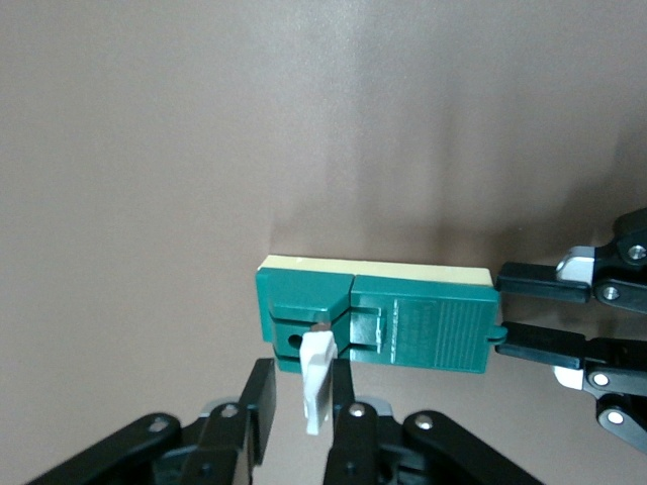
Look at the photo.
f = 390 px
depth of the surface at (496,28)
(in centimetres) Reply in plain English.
The camera is 16.0 cm from the surface at (496,28).
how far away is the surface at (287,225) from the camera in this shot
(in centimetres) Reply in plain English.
The depth is 21.3 cm.
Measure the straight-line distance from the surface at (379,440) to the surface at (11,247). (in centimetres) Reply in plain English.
The distance is about 28.8 cm.
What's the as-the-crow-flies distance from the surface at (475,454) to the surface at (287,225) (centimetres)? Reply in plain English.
Somewhere around 14.4 cm.
